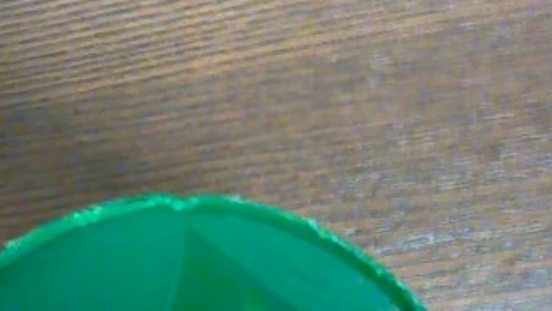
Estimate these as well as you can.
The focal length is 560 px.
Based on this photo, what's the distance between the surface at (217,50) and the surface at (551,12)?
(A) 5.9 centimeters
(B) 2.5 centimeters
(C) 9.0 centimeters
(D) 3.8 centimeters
C

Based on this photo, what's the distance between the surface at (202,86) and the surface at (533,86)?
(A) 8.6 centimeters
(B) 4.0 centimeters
A

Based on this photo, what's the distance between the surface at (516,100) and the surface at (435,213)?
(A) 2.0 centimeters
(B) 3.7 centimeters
B

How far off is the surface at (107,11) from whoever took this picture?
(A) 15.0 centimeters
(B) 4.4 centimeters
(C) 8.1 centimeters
A

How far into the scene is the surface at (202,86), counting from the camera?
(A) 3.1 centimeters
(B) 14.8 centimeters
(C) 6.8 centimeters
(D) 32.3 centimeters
B

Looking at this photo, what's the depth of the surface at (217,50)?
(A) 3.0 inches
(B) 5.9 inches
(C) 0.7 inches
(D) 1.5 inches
B

